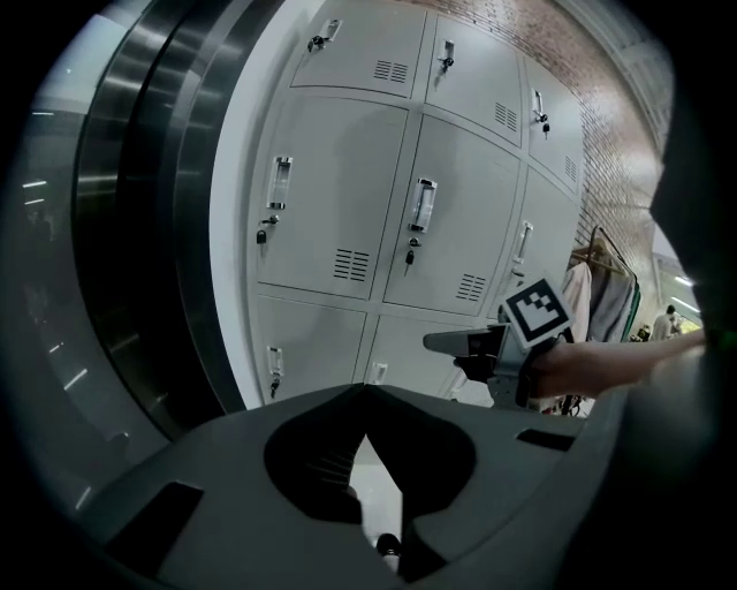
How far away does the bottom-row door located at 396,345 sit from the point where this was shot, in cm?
40.1 centimetres, roughly.

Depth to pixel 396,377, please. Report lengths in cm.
I'd estimate 42.7 centimetres.

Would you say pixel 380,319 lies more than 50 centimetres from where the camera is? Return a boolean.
False

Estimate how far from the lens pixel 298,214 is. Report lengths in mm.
About 322 millimetres.

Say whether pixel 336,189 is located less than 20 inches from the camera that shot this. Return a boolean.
True

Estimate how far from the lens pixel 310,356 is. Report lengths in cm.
39.1 centimetres, roughly.

